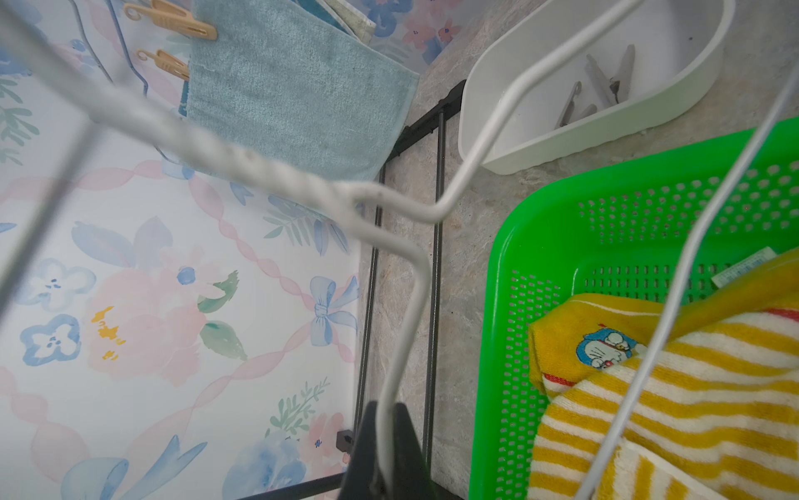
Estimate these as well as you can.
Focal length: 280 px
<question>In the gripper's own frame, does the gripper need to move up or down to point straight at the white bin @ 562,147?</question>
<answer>up</answer>
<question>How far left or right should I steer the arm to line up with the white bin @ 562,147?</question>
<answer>right 18.2 cm</answer>
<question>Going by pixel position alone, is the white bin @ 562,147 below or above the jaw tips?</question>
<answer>above</answer>
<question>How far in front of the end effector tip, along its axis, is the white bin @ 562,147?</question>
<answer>25.5 cm</answer>
